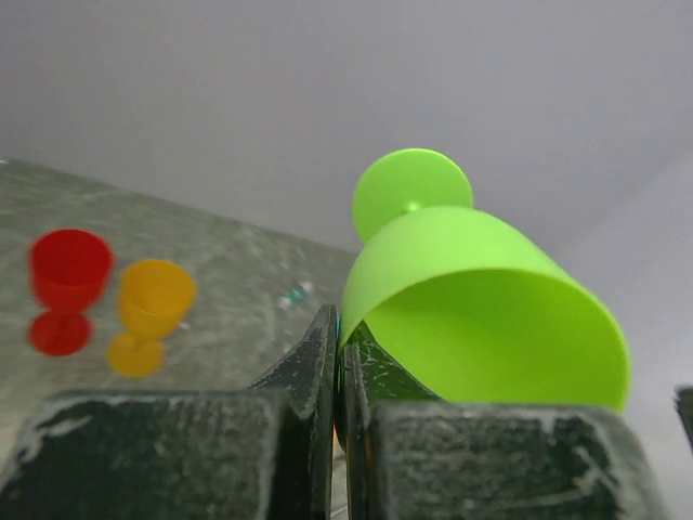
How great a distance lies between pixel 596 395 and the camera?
128 millimetres

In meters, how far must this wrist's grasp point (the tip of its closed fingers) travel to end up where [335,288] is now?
0.743

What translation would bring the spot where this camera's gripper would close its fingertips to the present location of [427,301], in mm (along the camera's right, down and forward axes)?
(34, -2, 36)

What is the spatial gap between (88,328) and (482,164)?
28.81 inches

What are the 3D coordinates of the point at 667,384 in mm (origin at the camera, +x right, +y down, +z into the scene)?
(605, 228, 787)

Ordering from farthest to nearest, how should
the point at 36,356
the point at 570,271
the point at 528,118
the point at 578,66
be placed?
the point at 570,271
the point at 528,118
the point at 578,66
the point at 36,356

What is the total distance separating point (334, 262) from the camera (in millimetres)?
940

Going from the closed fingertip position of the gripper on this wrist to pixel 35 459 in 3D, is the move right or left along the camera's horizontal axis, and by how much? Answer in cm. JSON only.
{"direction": "left", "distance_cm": 2.4}

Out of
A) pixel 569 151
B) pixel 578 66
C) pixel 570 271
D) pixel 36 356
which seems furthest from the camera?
pixel 570 271

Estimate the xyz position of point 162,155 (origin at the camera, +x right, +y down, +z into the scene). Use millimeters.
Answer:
(-320, -188, 739)

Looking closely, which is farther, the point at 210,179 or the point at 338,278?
the point at 338,278

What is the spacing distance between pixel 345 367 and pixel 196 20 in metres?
0.636

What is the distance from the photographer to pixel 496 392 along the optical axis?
160mm

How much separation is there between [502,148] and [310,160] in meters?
0.365

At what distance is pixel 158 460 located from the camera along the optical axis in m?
0.031

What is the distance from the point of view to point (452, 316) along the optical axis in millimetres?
183

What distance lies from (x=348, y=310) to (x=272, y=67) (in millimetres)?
613

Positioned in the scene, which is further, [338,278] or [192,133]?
[338,278]

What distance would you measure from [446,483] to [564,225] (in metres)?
1.088

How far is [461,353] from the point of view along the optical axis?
176mm

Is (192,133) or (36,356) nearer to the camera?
(36,356)

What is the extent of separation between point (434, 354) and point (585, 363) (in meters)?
0.059

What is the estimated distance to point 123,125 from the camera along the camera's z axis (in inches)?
27.00

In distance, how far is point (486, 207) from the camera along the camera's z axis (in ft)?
3.018

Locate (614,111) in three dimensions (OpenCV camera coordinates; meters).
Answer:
(0.486, -0.274, 0.758)

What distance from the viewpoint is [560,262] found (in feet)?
3.437

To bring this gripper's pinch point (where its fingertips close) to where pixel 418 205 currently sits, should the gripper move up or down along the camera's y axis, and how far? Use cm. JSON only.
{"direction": "up", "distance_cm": 5.3}
